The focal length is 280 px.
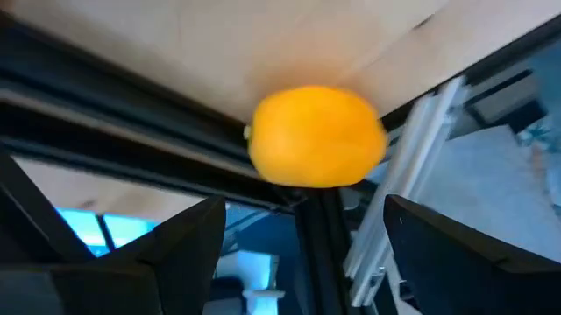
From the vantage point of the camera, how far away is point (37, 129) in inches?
5.51

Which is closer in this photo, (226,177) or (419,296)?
(419,296)

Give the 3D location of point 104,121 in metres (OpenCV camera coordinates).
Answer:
(-0.092, -0.020, 0.146)

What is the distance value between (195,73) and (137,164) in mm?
72

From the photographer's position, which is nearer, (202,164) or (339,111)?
(339,111)

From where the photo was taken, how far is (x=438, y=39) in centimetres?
15.3

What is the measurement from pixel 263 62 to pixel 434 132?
0.10 m

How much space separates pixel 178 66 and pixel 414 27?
0.400ft

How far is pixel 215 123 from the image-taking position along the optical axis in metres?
0.18

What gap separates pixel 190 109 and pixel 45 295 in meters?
0.14

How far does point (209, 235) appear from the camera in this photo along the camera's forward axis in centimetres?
8.6

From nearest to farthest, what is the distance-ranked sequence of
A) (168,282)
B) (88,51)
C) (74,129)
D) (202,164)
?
(168,282), (88,51), (74,129), (202,164)

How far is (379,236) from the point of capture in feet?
0.48

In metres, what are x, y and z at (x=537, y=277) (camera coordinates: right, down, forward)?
(0.045, 0.021, 0.049)

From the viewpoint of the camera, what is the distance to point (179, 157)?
0.633 ft

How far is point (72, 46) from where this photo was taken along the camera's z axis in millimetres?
125

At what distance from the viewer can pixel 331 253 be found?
17.1cm
